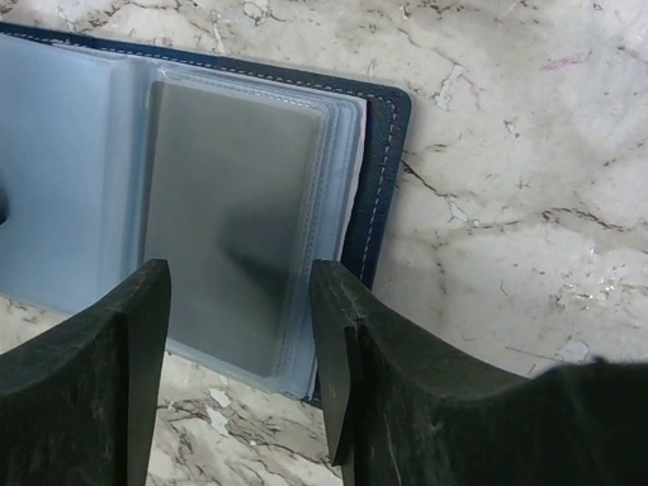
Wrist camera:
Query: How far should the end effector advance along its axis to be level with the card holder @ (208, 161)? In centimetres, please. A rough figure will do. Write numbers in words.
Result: Three centimetres.
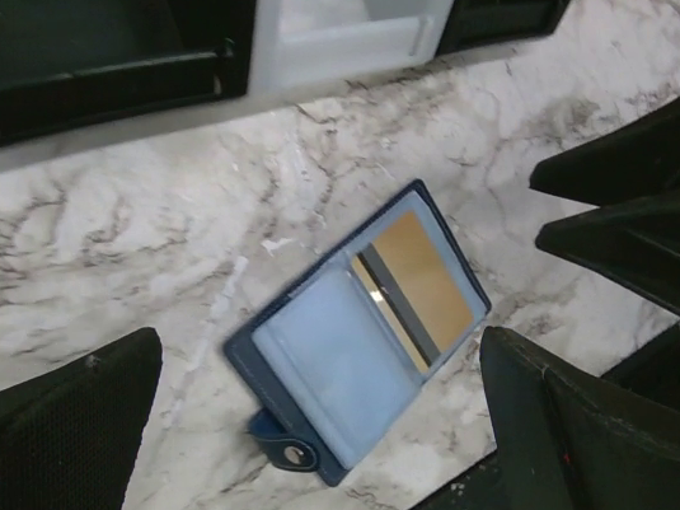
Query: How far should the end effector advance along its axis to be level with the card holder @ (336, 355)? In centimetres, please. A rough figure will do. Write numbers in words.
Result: Seven centimetres.
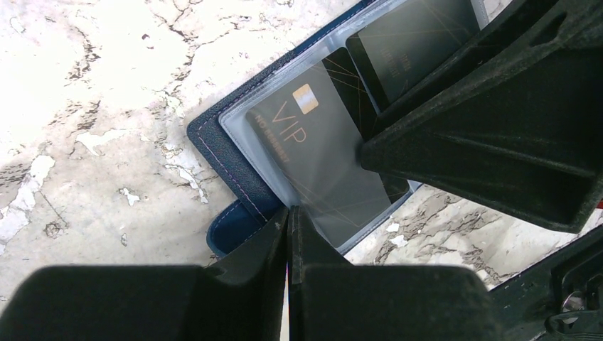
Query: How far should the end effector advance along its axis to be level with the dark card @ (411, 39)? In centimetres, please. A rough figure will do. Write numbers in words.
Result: Six centimetres.
